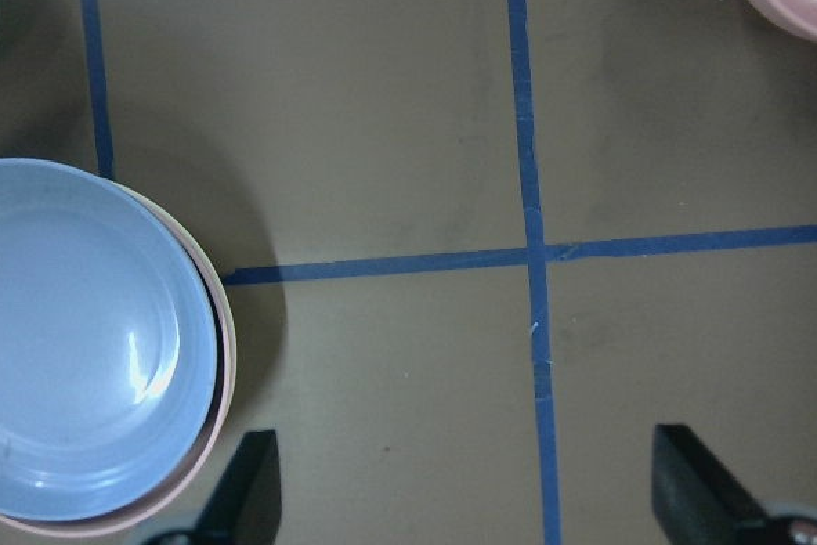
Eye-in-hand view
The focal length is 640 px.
<question>Still short of the blue plate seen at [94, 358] after the jaws advance 4 inches straight ahead? Write 1 for yes and 0 for no.</question>
<answer>1</answer>
<question>From the jaws, how far left or right is the blue plate (inches)?</question>
<answer>My estimate is 7.9 inches to the left.</answer>
